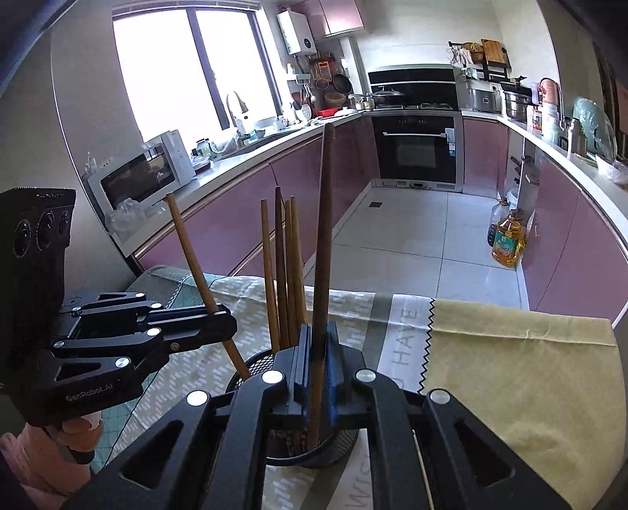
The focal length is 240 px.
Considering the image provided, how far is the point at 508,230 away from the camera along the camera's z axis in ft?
3.399

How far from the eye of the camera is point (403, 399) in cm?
6.6

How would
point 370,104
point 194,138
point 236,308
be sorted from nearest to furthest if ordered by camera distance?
point 236,308
point 194,138
point 370,104

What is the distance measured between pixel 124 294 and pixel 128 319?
3.1cm

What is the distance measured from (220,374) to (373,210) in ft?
6.327

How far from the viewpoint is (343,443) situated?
155mm

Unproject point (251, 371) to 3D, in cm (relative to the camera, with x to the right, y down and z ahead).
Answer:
(-4.9, 7.6, 16.9)

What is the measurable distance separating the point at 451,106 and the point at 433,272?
163.2 cm

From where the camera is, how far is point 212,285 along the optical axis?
391 millimetres

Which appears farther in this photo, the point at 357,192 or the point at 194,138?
the point at 357,192

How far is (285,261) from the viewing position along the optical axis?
0.550 ft

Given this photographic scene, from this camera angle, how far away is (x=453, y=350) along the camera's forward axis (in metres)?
0.220

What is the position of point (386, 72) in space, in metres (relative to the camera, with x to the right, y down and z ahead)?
(0.713, -2.004, 1.731)

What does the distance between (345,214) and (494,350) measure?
1.766 metres

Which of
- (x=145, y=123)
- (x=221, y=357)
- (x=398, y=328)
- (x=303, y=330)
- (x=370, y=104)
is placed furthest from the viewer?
(x=370, y=104)

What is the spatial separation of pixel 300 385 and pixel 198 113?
1.815m

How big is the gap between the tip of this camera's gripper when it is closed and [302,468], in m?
0.153

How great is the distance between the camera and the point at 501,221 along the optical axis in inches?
44.33

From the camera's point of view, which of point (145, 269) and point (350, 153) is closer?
point (145, 269)

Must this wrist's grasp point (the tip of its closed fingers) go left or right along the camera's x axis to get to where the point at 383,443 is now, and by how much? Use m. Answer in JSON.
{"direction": "right", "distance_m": 0.017}

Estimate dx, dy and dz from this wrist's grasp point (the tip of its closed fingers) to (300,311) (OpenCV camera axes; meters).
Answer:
(-0.011, -0.010, 0.031)

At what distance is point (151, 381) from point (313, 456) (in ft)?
1.004

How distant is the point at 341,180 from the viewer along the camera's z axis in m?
1.719

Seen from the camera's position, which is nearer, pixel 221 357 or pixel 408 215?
pixel 221 357

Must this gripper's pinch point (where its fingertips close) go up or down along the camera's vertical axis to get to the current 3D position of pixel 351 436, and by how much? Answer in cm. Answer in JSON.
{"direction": "down", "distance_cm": 10.3}

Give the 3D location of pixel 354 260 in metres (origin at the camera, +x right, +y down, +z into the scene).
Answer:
(0.251, -0.071, 1.539)

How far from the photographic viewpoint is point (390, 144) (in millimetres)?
1926
